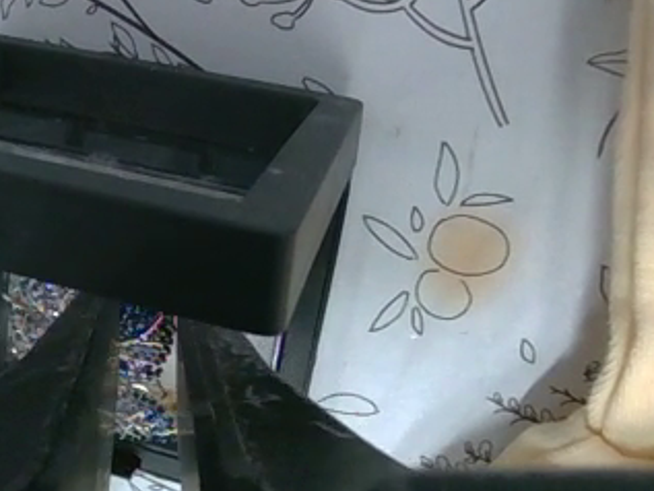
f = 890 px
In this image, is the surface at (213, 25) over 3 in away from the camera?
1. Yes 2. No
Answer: 1.
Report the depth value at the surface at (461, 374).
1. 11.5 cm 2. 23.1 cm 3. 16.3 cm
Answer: 3.
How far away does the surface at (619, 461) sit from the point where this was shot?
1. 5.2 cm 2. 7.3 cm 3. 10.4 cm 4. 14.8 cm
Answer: 4.
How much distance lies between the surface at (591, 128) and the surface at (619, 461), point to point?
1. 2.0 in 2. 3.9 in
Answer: 1.
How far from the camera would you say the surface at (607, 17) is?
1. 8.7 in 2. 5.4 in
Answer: 2.
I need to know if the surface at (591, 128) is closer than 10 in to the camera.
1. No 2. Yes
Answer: 2.
